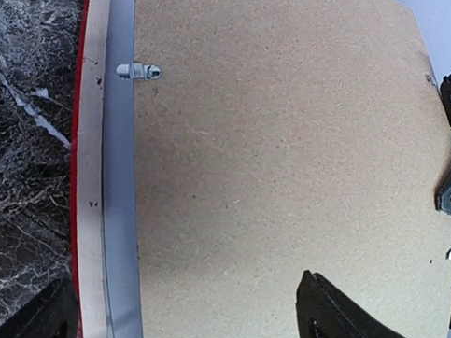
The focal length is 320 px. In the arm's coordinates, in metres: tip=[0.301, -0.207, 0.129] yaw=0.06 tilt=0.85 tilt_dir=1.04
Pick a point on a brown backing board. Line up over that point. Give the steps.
Brown backing board: at (295, 150)
Where the gripper would land: (133, 273)
Gap right in the image ≈ 0.087 m
Gap up in the image ≈ 0.058 m
Image right, in the arm's axes = (cos(yaw), sin(yaw)) = (cos(0.06), sin(0.06)) = (0.998, 0.060)
Image up, in the arm's axes = (-sin(yaw), cos(yaw)) = (-0.060, 0.998)
Move = gap right * image right + gap up * image up = 0.087 * (0.998, 0.060) + 0.058 * (-0.060, 0.998) = (0.083, 0.063) m
Goal = tip + move = (0.301, -0.207) + (0.083, 0.063) = (0.384, -0.144) m
Distance to move = sqrt(0.083^2 + 0.063^2) = 0.104 m
Lined up before moving (within 0.02 m)? 0.104 >= 0.02, so no
